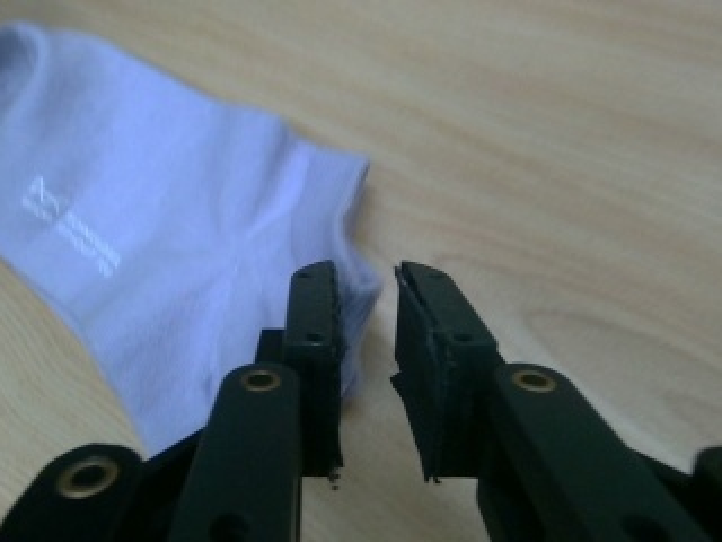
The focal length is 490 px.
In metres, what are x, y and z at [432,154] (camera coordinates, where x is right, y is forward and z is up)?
(0.022, 0.156, 0.037)

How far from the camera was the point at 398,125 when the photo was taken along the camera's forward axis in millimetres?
161

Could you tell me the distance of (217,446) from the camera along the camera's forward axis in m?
0.06

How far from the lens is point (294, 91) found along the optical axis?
0.17m

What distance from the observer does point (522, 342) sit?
0.435 feet

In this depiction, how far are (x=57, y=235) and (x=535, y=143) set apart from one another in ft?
0.49

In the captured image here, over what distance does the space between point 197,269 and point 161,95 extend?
0.260 feet

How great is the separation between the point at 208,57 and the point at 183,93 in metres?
0.03

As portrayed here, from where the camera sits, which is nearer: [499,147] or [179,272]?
[179,272]

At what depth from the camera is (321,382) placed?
7.2cm

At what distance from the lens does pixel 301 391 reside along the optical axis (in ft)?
0.23

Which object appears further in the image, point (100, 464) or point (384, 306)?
point (384, 306)

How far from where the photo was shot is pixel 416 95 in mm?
165

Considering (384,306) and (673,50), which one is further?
(673,50)

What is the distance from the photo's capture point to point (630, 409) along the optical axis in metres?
0.12

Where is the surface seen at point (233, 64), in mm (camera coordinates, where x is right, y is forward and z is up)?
(-47, 176, 76)

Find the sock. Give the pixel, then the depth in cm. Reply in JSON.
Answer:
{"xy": [138, 238], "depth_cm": 13.4}

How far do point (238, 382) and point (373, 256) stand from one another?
83 millimetres
